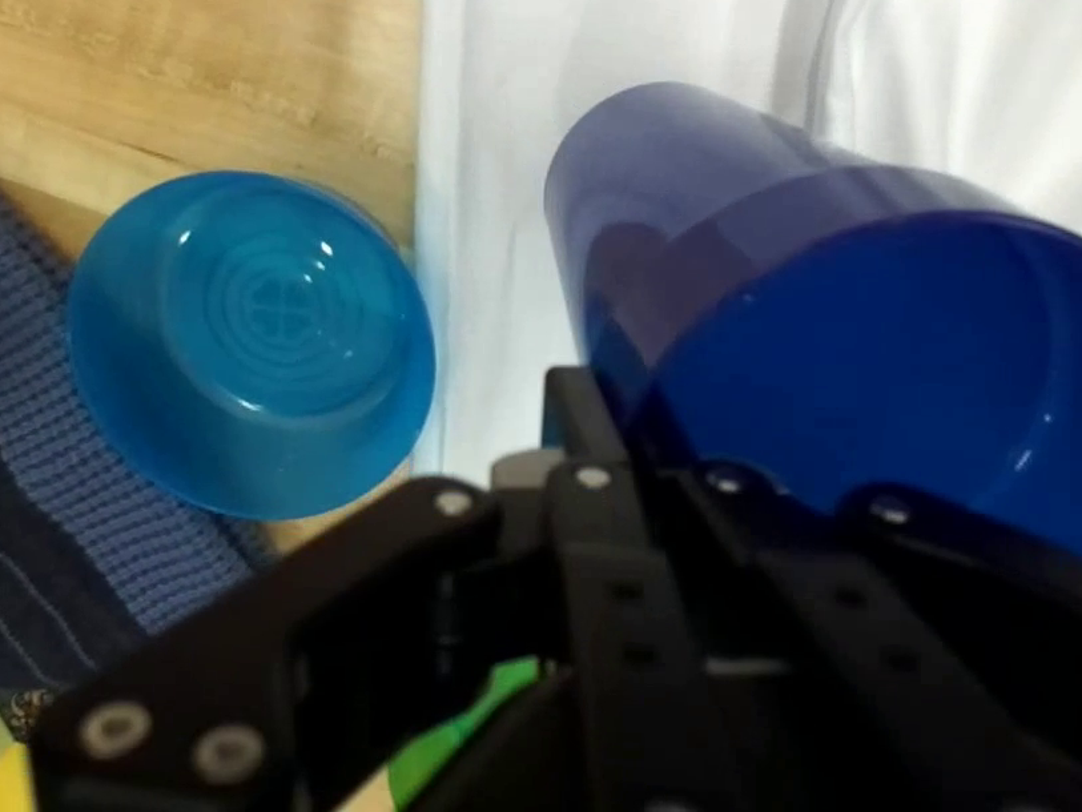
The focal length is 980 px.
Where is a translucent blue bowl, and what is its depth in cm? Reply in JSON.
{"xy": [250, 324], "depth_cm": 35.3}
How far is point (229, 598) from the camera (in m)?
0.101
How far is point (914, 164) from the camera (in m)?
0.294
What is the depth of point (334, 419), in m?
0.354
